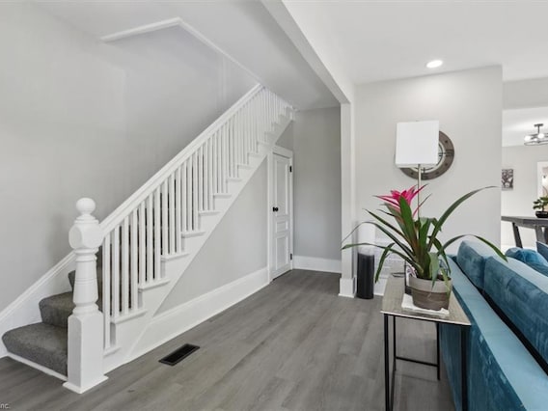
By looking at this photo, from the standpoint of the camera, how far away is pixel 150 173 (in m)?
3.50

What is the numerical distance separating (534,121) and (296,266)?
494cm

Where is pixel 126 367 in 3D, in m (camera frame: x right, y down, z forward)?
(-1.07, 1.18, 2.16)

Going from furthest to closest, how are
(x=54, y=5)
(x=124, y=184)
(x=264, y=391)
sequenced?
(x=124, y=184) → (x=54, y=5) → (x=264, y=391)

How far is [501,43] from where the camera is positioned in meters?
2.85

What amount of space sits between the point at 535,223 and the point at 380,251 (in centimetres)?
224

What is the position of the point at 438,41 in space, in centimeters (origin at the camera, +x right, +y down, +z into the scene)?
(165, -164, 286)

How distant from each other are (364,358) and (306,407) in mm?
720

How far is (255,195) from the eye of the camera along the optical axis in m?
4.00

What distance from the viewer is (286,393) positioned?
6.02 ft

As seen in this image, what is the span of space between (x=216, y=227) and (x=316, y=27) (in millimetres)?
2145

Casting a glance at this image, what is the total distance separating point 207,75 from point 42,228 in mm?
2769

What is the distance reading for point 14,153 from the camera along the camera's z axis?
93.7 inches

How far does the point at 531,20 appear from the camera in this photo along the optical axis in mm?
2486

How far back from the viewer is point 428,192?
3608mm

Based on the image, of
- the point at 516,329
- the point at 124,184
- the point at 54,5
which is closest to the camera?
the point at 516,329

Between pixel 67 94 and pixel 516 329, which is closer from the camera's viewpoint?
pixel 516 329

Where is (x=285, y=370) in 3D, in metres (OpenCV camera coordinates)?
(0.08, 1.18, 2.08)

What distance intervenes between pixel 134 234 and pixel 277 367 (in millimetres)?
1456

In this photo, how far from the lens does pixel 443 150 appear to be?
3.50 metres

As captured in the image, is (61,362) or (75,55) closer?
(61,362)

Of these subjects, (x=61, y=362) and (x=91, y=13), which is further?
(x=91, y=13)

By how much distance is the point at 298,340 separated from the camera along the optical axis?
2.55 metres
